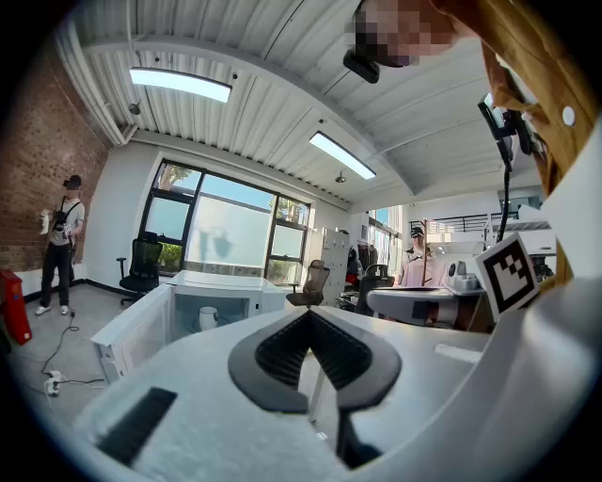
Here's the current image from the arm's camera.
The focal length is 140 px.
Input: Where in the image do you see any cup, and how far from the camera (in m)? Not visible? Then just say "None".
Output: (207, 318), 0.44 m
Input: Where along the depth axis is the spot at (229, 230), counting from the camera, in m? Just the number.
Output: 2.64
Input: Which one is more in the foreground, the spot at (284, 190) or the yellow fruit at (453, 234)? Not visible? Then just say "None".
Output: None
